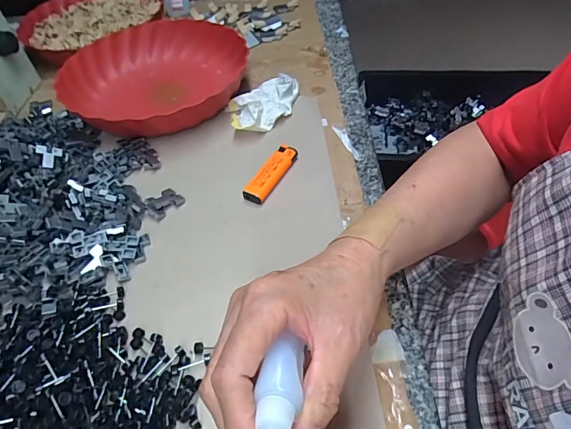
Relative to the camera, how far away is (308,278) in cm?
21.7

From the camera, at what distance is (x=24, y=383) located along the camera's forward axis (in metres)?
0.28

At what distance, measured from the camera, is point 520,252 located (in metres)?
0.25

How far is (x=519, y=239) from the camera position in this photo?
0.847 ft

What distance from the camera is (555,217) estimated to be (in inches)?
9.29

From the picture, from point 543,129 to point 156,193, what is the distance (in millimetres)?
362

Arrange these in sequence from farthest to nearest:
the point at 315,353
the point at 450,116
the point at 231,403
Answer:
the point at 450,116 > the point at 315,353 > the point at 231,403

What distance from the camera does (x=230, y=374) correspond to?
0.18m

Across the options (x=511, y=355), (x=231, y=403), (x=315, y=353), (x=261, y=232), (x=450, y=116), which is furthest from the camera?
(x=450, y=116)

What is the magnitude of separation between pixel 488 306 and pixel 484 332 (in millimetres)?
26

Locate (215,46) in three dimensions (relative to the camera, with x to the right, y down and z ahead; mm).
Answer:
(-102, -244, 583)

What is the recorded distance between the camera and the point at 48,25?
69.3 centimetres

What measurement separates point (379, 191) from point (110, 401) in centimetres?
30.6

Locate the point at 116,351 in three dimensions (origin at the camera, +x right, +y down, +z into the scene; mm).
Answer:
(-131, 107, 313)

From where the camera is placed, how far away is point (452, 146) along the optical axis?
340 millimetres

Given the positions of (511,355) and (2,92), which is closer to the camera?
(511,355)

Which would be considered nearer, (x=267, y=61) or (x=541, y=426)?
(x=541, y=426)

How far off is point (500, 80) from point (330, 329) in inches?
33.08

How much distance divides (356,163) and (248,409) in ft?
1.07

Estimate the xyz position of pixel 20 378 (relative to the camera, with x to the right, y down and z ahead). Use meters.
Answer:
(-0.183, 0.113, 0.280)

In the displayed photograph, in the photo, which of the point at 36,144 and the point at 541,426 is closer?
the point at 541,426

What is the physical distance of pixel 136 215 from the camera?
1.354 feet

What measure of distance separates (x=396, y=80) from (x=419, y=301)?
1.936 feet
